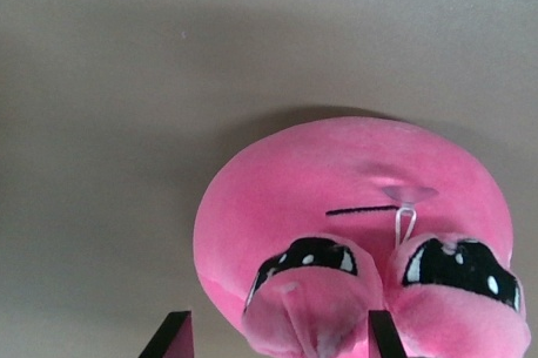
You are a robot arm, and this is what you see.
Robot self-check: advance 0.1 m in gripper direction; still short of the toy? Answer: nope
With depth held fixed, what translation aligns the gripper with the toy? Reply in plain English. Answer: Depth aside, aligning with the toy needs a move of 0.027 m right and 0.029 m up.
